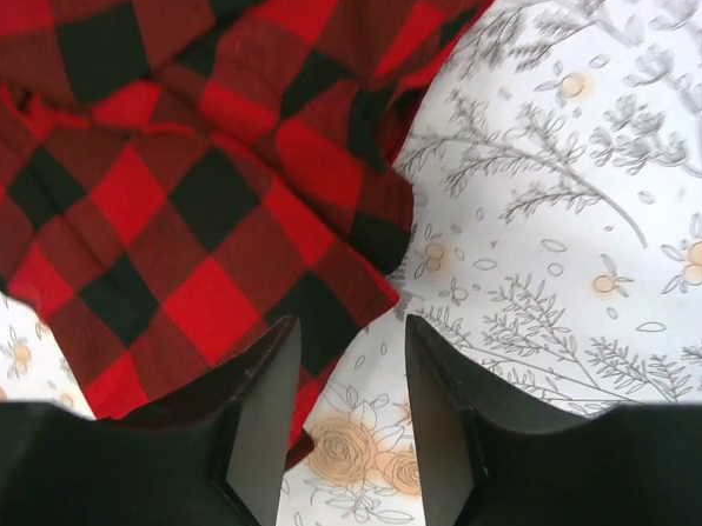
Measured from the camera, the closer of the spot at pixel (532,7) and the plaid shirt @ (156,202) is the spot at pixel (532,7).
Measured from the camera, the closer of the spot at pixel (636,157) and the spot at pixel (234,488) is the spot at pixel (234,488).
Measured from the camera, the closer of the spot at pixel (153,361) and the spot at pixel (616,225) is the spot at pixel (616,225).
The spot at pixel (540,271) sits 21.5 cm from the camera.
